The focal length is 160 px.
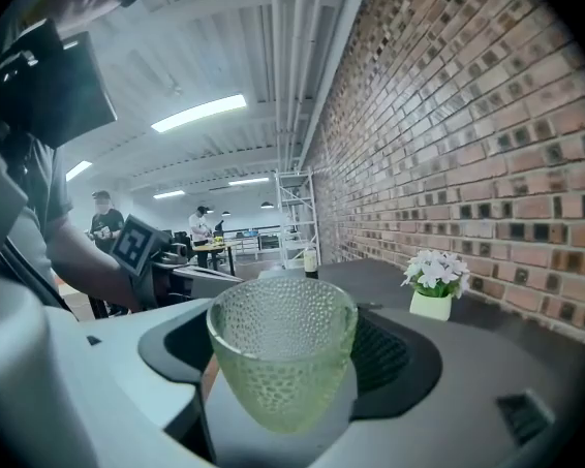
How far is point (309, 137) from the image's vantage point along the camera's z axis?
2324 mm

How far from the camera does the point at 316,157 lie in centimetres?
214.3

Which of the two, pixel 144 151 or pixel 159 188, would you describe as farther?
pixel 159 188

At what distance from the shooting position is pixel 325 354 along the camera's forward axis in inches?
2.13

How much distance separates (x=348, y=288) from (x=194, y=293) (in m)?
0.637

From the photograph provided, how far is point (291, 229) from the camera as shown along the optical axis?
4.055 metres

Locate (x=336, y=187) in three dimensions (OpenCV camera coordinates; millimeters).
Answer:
(474, -495, 1605)

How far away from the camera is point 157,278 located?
0.157 metres

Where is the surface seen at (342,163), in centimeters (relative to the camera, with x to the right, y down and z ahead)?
(47.2, -64.8, 134.3)

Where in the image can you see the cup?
(282, 353)

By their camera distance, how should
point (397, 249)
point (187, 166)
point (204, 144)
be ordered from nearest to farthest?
point (397, 249) → point (204, 144) → point (187, 166)

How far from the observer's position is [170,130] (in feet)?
6.254

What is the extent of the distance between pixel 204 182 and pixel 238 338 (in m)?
5.138

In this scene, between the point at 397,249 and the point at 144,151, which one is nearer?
the point at 397,249

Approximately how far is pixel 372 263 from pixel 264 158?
3.475 m

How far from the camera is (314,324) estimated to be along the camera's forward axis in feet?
0.323

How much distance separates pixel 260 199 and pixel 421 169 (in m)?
4.342

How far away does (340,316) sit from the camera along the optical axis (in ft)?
0.280
